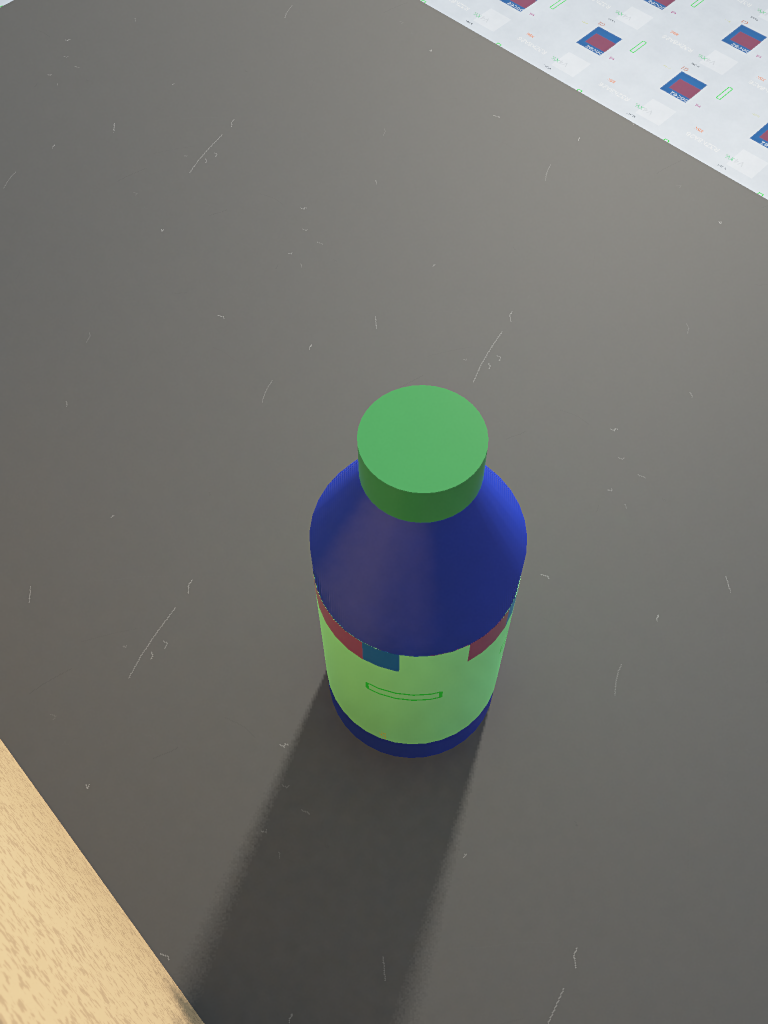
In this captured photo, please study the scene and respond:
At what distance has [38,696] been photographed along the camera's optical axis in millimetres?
358

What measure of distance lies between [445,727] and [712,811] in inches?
3.69

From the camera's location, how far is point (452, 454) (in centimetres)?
23.2

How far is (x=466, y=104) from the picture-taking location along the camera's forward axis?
0.517 metres

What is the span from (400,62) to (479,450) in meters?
0.373

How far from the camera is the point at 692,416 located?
0.418 m

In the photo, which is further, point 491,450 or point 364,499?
point 491,450

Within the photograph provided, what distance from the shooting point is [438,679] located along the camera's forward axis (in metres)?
0.286

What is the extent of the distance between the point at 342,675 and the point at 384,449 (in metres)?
0.099

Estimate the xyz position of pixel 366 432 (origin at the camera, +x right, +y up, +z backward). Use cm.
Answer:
(-0.4, 1.8, -23.6)

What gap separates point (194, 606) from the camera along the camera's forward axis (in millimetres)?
375

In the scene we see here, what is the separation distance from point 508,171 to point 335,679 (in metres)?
0.284

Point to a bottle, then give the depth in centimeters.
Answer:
(416, 574), 24.9 centimeters

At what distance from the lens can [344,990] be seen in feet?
1.016

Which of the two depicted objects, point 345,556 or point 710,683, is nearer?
point 345,556

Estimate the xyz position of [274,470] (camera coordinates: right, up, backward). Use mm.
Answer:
(-43, 16, -405)

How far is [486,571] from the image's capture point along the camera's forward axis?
25.6 centimetres
